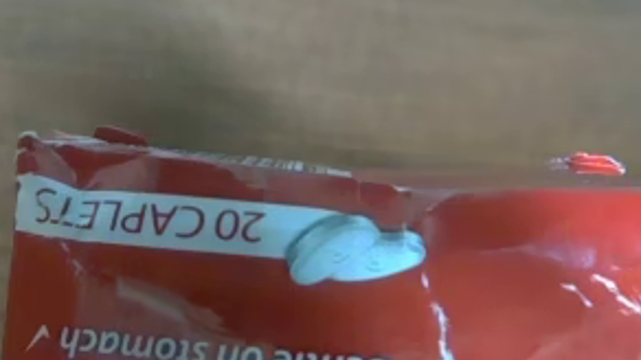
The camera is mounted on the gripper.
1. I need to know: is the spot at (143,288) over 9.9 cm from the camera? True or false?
false
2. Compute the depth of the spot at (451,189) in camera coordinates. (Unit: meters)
About 0.07 m from the camera.
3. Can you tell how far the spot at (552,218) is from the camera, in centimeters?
I'd estimate 7 cm.
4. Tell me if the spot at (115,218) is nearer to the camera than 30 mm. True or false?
false
